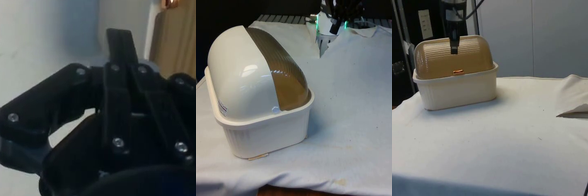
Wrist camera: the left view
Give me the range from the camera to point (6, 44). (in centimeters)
50.4 centimeters
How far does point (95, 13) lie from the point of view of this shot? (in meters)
0.540 meters
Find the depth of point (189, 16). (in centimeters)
38.9 centimeters
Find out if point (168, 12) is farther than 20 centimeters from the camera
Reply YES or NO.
YES
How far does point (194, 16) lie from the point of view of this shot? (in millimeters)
385 millimeters
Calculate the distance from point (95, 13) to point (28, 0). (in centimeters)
9.3 centimeters
